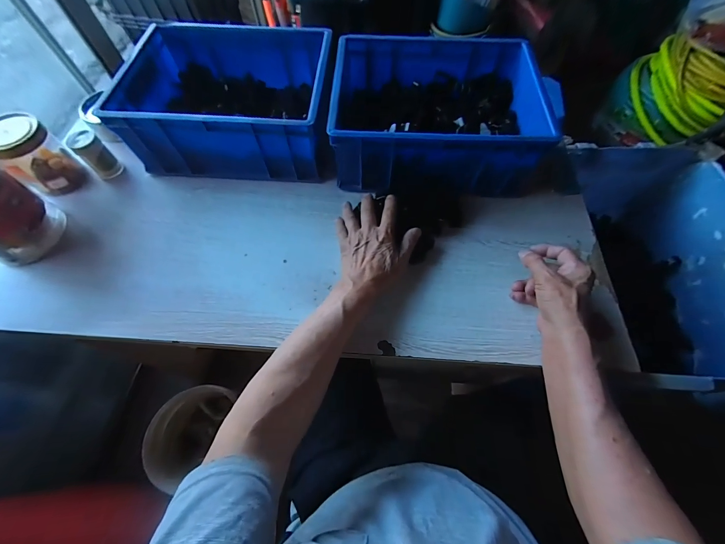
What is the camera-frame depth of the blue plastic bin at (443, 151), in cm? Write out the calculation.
Edges: (327, 120), (559, 122)
Actual size across the line of sight ≈ 41.5 cm
Size in the image = √((559 − 327)² + (122 − 120)²) = 232 px
Focal length ≈ 310 px
Distance from the camera = focal length × actual size / size in the image = 310 × 41.5 / 232 = 55.5 cm
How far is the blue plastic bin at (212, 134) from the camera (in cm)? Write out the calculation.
Edges: (94, 110), (324, 121)
Actual size across the line of sight ≈ 43.2 cm
Size in the image = √((324 − 94)² + (121 − 110)²) = 230 px
Distance from the camera = focal length × actual size / size in the image = 310 × 43.2 / 230 = 58.2 cm
